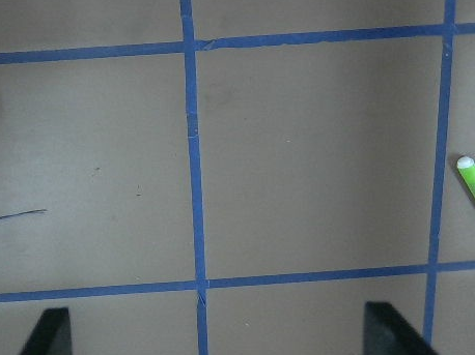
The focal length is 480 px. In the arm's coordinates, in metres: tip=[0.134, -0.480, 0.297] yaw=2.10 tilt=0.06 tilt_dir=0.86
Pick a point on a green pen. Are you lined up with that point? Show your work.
Green pen: pixel (468, 168)
Spot straight below the gripper: (185, 151)
Error right in the picture ≈ 0.267 m
Error up in the picture ≈ -0.022 m
Picture right, in the arm's axes = (cos(yaw), sin(yaw)) = (cos(2.10), sin(2.10)) = (-0.505, 0.863)
Picture up, in the arm's axes = (-sin(yaw), cos(yaw)) = (-0.863, -0.505)
Move = error right × picture right + error up × picture up = 0.267 × (-0.505, 0.863) + (-0.022) × (-0.863, -0.505) = (-0.116, 0.242) m
Goal = tip + move = (0.134, -0.480) + (-0.116, 0.242) = (0.018, -0.238) m
Distance to move = √((-0.116)² + 0.242²) = 0.268 m
Lined up (within 0.02 m)? 0.268 ≥ 0.02, so no
